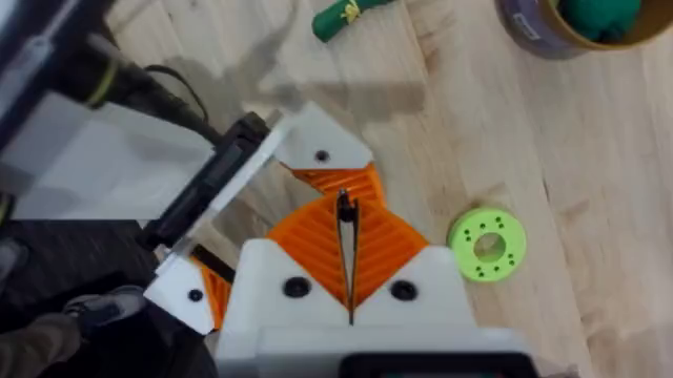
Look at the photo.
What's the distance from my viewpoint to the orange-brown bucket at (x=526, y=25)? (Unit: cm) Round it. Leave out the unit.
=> 36
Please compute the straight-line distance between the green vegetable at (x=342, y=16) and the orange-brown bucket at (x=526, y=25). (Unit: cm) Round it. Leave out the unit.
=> 17
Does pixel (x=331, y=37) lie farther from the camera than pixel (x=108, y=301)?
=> No.
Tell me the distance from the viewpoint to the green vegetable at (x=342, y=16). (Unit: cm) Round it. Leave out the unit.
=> 37
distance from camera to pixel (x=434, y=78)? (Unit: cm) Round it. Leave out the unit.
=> 41
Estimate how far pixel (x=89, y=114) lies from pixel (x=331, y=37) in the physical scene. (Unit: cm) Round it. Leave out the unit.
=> 28
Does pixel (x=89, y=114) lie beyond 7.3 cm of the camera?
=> Yes.
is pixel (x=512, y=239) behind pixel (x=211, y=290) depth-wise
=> Yes.
